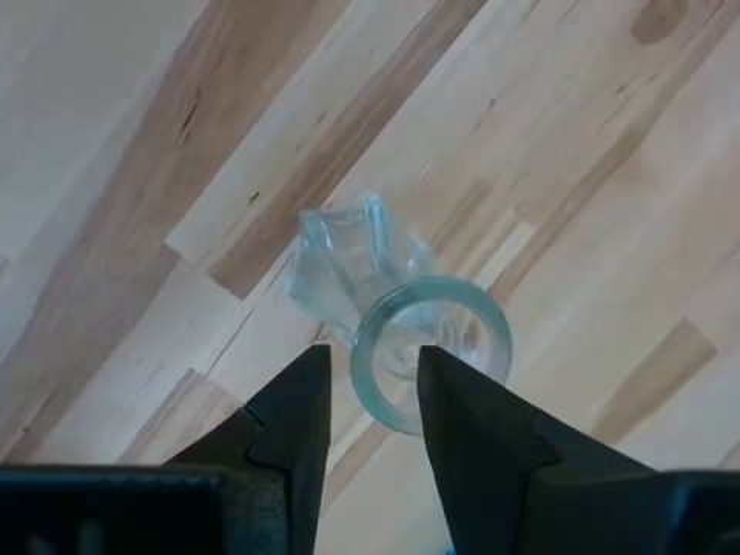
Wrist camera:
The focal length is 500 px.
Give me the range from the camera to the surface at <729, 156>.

about 0.255 m

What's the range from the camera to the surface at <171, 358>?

about 0.226 m

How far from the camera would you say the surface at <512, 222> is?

about 0.242 m

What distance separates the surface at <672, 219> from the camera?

about 0.257 m

